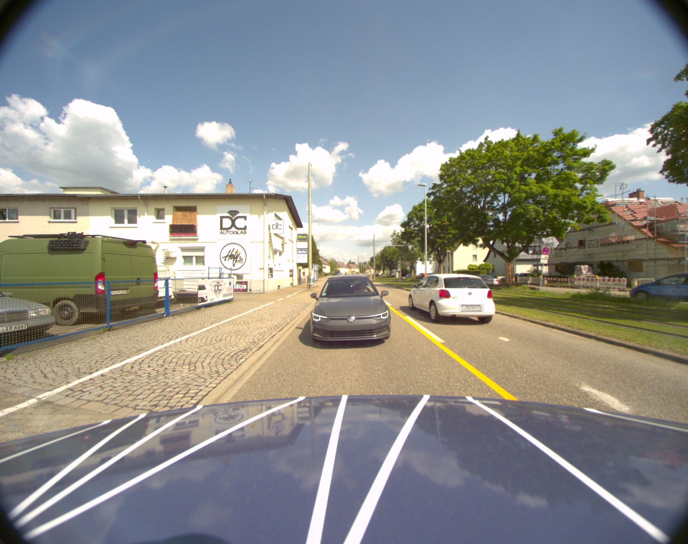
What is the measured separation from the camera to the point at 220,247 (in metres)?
17.9

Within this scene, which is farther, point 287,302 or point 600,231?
point 600,231

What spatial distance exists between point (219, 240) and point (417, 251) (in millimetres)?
41476

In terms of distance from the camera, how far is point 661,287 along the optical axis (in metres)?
11.8

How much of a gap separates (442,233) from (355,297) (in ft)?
117

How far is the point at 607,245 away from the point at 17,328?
41.0m

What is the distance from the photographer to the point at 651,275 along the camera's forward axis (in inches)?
911

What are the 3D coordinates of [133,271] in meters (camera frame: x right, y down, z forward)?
(-6.80, -0.11, 7.77)

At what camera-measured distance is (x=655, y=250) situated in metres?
22.8

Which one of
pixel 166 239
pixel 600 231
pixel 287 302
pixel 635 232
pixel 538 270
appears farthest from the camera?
pixel 538 270

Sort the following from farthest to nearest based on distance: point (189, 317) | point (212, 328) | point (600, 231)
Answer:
point (600, 231) > point (189, 317) > point (212, 328)

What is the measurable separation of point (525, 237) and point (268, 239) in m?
23.6

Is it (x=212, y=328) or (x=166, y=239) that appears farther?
(x=166, y=239)

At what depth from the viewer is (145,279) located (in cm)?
818

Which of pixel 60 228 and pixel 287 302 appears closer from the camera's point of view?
pixel 287 302

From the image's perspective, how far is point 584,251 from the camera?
29.5 metres

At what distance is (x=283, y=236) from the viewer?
2229 cm

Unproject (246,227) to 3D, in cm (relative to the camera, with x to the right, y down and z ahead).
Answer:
(-727, -346, 1770)

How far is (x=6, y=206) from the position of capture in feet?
58.7

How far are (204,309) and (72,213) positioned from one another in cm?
2094

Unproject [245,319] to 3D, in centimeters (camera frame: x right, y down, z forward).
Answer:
(-353, 158, 857)

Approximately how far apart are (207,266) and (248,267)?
3.04 meters

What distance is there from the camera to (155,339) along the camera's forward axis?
598 cm
